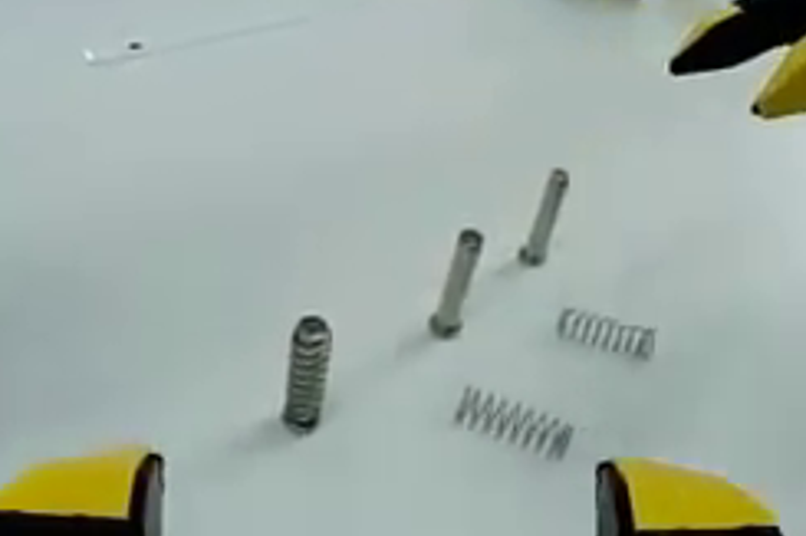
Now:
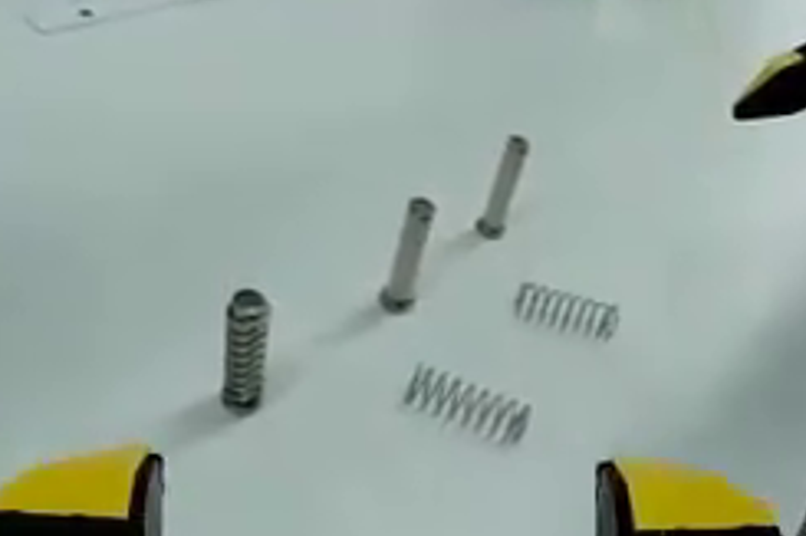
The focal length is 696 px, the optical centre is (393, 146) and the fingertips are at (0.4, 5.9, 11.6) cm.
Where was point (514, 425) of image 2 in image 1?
[557, 443]
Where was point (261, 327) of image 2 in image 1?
[324, 351]
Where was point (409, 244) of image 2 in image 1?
[458, 273]
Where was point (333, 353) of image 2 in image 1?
[386, 376]
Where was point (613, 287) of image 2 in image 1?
[651, 312]
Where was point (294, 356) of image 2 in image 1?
[349, 379]
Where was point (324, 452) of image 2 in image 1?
[374, 470]
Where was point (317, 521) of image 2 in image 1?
[369, 533]
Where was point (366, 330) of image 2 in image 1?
[417, 354]
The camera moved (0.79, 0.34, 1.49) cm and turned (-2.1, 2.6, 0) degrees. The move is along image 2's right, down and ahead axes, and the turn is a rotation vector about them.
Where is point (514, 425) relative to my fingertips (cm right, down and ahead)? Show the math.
Same point in image 1: (557, 443)
Lens distortion: too large to triangulate
Depth by eye ≈ 27.2 cm
Right of the camera ≈ 5.1 cm
Down from the camera ≈ 11.7 cm
Offset = (right, down, depth) - fingertips = (5.1, 11.7, 27.2) - (0.4, 5.9, 11.6) = (4.7, 5.8, 15.6) cm
Would closing now pinch that exact spot? no
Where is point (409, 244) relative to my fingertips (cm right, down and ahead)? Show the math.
Same point in image 1: (458, 273)
Lens distortion: small
Without the rotation = (458, 273) rotated by (2.1, -2.6, 0) degrees = (426, 246)
Shift in x = 426 - 409 = 17 px
Pixels from centre = 426 - 393 = 33 px
Depth = (focal length · move right - pixels from centre · move ahead) / shift = (696 · 0.79 - 33 · 1.49) / 17 = (549.84 - 49.17) / 17 = 500.67 / 17 = 29.5 cm
Right of the camera = (x - centre x) · depth / focal length = (409 - 393) · 29.5 / 696 = 0.7 cm
Down from the camera = (y - centre y) · depth / focal length = (244 - 146) · 29.5 / 696 = 4.2 cm
Offset = (right, down, depth) - fingertips = (0.7, 4.2, 29.5) - (0.4, 5.9, 11.6) = (0.3, -1.7, 17.9) cm
Would closing now pinch that exact spot? no
